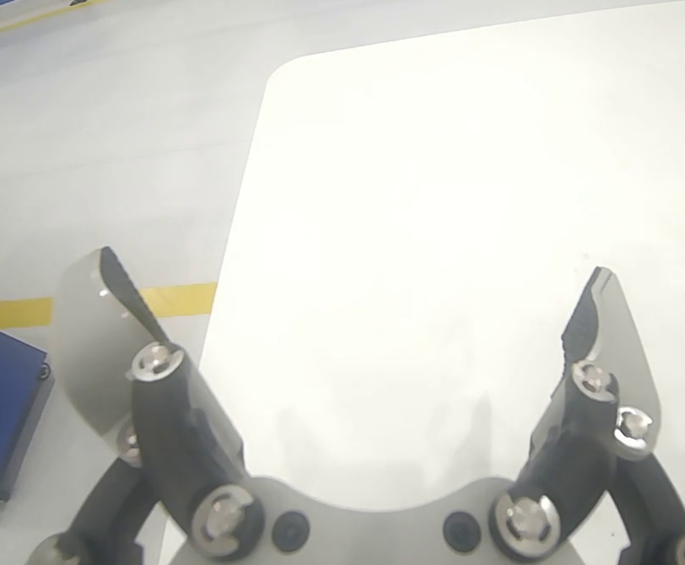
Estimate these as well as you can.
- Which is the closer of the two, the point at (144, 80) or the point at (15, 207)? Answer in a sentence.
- Of the point at (144, 80) and the point at (15, 207), the camera is closer to the point at (15, 207).
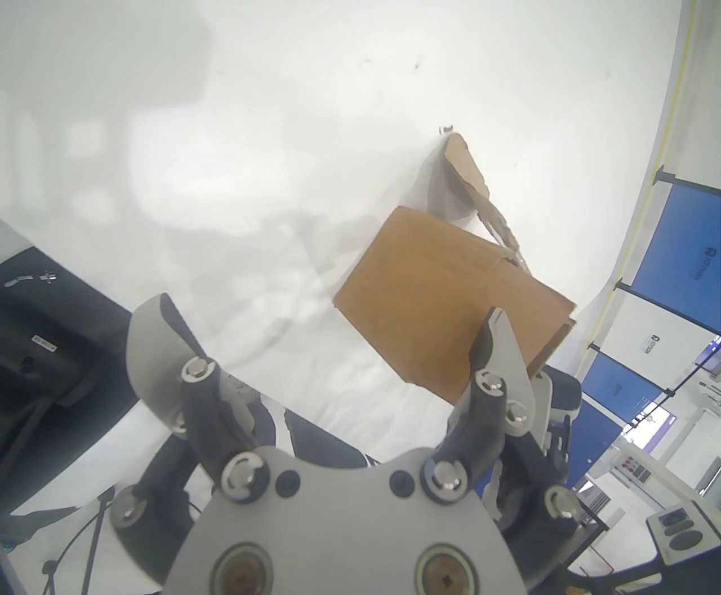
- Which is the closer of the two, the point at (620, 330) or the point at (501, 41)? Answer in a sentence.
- Of the point at (620, 330) and the point at (501, 41), the camera is closer to the point at (501, 41).
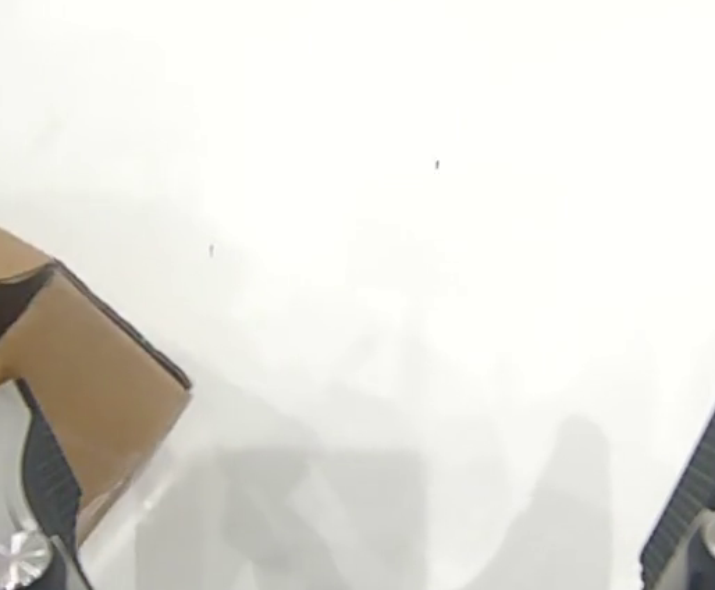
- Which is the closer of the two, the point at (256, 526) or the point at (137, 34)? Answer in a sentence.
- Of the point at (256, 526) and the point at (137, 34), the camera is closer to the point at (256, 526).
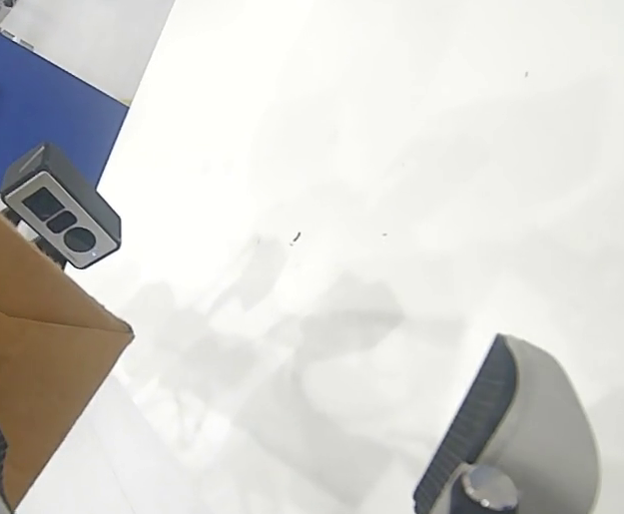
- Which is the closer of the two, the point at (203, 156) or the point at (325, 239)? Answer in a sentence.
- Of the point at (203, 156) and the point at (325, 239), the camera is closer to the point at (325, 239).
